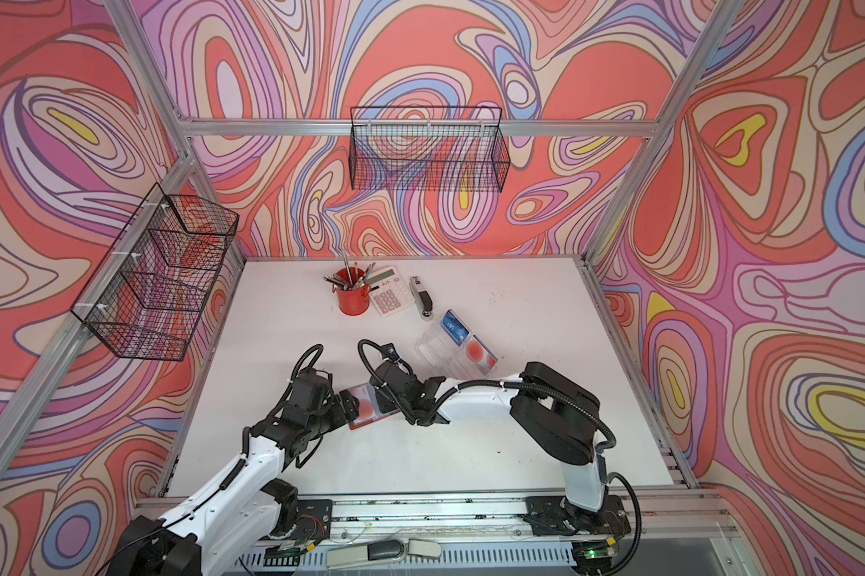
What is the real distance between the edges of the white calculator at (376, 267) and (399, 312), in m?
0.160
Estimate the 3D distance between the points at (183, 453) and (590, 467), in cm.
84.1
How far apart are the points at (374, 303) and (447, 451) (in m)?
0.467
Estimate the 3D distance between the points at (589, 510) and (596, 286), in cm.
80.0
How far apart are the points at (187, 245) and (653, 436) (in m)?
1.162
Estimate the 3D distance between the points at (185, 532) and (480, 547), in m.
0.548
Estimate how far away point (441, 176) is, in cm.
106.4
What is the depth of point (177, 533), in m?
0.422
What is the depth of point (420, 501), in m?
0.782
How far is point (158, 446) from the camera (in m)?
0.845
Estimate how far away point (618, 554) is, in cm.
70.3
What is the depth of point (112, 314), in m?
0.674
